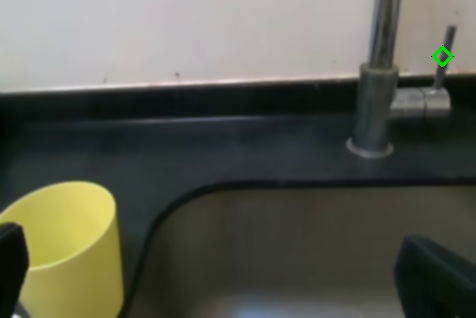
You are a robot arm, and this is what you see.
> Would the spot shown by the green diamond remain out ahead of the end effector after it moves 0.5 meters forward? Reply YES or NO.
NO.
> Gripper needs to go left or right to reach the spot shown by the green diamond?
Right.
